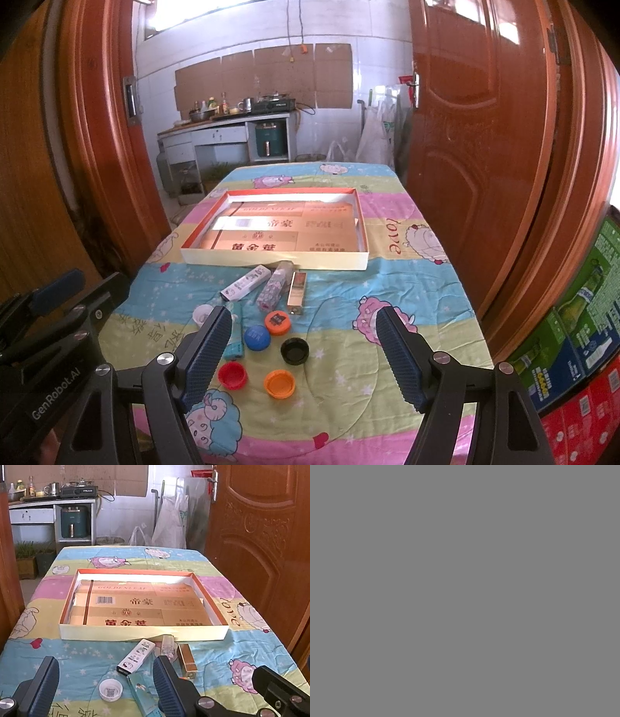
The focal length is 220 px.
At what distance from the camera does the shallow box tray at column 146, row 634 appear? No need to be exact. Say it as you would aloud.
fourteen inches
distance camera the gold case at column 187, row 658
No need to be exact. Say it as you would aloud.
thirteen inches
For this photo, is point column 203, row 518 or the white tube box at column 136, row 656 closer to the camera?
the white tube box at column 136, row 656
